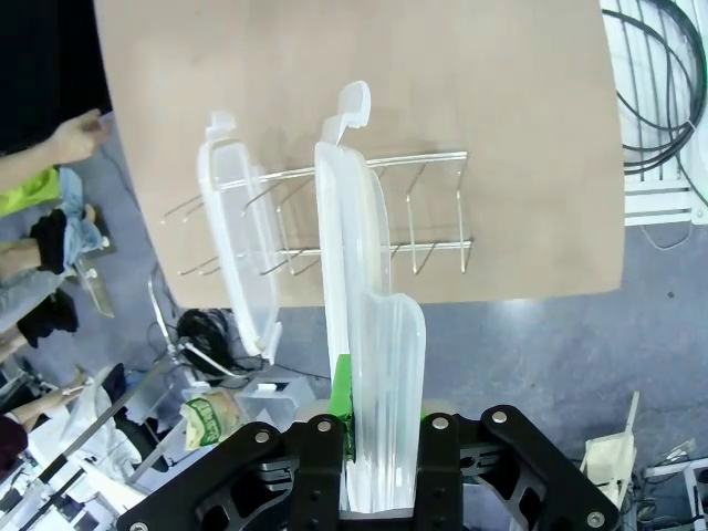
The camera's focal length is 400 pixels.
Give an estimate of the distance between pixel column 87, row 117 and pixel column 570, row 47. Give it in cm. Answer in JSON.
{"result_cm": 81.5}

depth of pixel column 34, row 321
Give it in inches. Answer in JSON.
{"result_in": 87.0}

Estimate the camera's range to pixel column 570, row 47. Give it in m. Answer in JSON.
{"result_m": 0.278}

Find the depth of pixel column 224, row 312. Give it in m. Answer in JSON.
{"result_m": 1.844}

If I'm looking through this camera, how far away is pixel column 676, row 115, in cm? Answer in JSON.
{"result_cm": 35.6}

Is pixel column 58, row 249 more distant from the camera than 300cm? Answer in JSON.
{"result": false}

